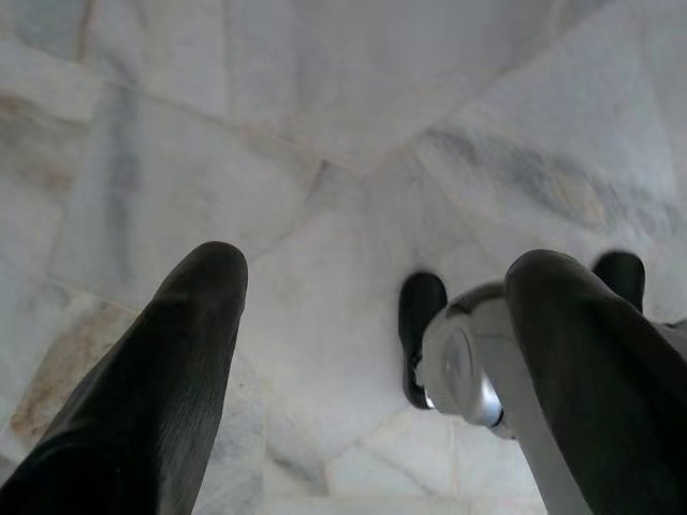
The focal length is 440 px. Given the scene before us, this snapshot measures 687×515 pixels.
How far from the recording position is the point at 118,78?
0.635m

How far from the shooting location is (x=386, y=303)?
0.640 metres

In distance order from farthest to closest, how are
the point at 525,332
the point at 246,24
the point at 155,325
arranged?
the point at 246,24
the point at 525,332
the point at 155,325

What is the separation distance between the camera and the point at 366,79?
61.8 centimetres

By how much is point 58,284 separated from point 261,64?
0.451m

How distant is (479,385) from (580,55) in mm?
543

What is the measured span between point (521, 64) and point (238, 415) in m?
0.656

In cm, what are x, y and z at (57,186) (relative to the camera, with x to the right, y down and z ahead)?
(-43.4, -10.9, 65.1)

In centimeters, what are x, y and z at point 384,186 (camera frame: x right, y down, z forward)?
(5.4, -10.4, 62.8)

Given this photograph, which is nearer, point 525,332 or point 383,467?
point 525,332

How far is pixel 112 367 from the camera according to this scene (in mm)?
61

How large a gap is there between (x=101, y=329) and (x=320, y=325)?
1.107ft

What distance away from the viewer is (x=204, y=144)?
2.086 ft

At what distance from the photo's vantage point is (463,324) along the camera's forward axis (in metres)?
0.293

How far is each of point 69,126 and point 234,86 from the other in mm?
256

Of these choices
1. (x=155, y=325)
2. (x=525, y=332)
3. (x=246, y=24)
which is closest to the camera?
(x=155, y=325)

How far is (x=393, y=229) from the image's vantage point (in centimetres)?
63.3

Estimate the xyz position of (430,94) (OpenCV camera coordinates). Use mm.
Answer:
(119, -232, 616)

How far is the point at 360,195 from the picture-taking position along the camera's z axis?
631 mm

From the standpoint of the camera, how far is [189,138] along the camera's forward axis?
636mm

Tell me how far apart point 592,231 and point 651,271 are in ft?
0.344

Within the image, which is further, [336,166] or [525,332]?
[336,166]

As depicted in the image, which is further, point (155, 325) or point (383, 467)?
point (383, 467)
